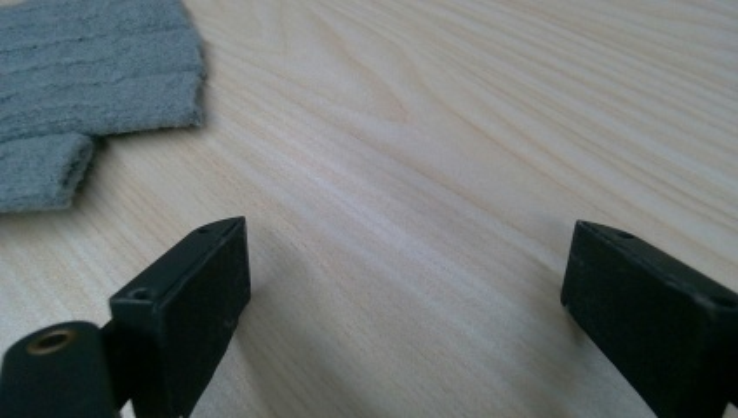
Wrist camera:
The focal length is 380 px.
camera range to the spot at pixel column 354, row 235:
11.0 centimetres
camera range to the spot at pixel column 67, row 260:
10.7 centimetres
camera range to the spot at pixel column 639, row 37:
14.9 centimetres
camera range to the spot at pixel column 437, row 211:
11.4 centimetres
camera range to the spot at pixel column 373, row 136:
12.7 centimetres
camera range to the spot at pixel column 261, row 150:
12.5 centimetres
